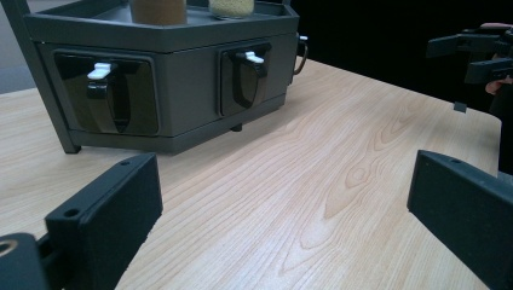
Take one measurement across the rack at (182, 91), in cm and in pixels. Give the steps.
Actual size ≈ 32.4 cm
Edge pixels: (33, 76), (292, 76)
Apparent size = 292 - 33 = 259 px
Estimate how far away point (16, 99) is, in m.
0.403
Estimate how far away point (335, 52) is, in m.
0.933
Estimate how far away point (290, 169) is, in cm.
32.2
